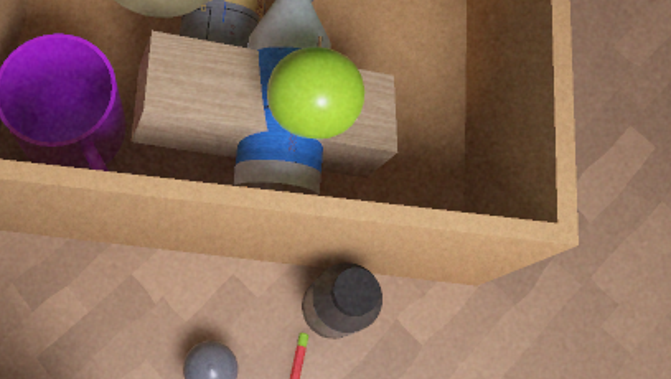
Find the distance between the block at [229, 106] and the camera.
I'd estimate 50.9 cm.
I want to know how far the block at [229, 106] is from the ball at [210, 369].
That's roughly 18.4 cm.
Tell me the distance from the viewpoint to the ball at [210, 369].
Close to 54.5 cm.
